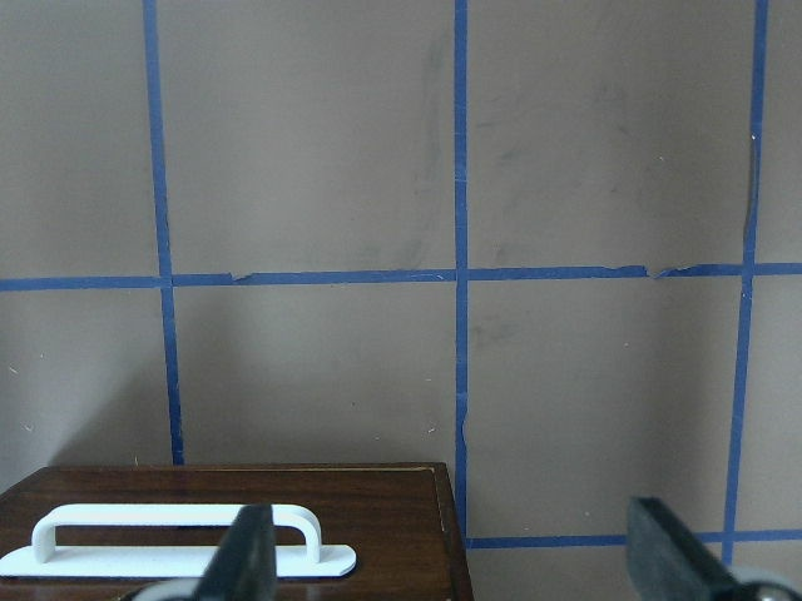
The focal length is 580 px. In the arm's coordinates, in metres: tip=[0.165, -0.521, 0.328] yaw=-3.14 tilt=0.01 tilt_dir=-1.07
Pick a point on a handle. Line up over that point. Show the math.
Handle: pixel (82, 513)
Going straight down, the gripper lands at: (420, 335)
Gap right in the picture ≈ -0.206 m
Gap up in the picture ≈ -0.082 m
Picture right, in the arm's axes = (cos(yaw), sin(yaw)) = (cos(-3.14), sin(-3.14)) = (-1.000, -0.002)
Picture up, in the arm's axes = (-sin(yaw), cos(yaw)) = (0.002, -1.000)
Move = gap right × picture right + gap up × picture up = -0.206 × (-1.000, -0.002) + (-0.082) × (0.002, -1.000) = (0.206, 0.082) m
Goal = tip + move = (0.165, -0.521) + (0.206, 0.082) = (0.371, -0.439) m
Length of the move = √(0.206² + 0.082²) = 0.222 m
Lined up already (within 0.02 m)? 0.222 ≥ 0.02, so no
